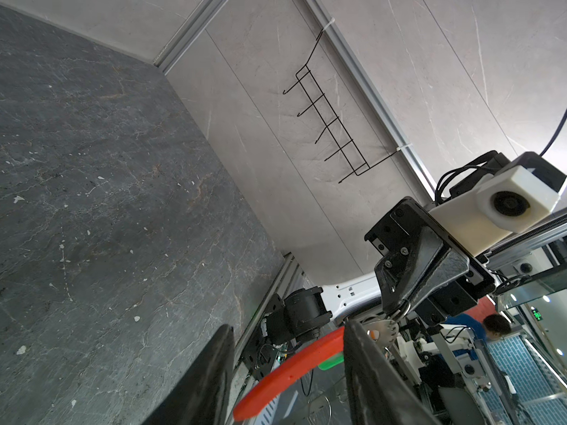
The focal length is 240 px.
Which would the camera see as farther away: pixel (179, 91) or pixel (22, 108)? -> That would be pixel (179, 91).
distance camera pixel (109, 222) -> Somewhere near 38 cm.
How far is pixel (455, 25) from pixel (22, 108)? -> It's about 90 cm.
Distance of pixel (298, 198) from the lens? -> The camera is 79 cm from pixel (298, 198).
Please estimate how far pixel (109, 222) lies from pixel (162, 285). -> They're about 13 cm apart.
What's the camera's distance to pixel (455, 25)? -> Roughly 57 cm.
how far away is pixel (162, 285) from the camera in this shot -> About 40 cm.
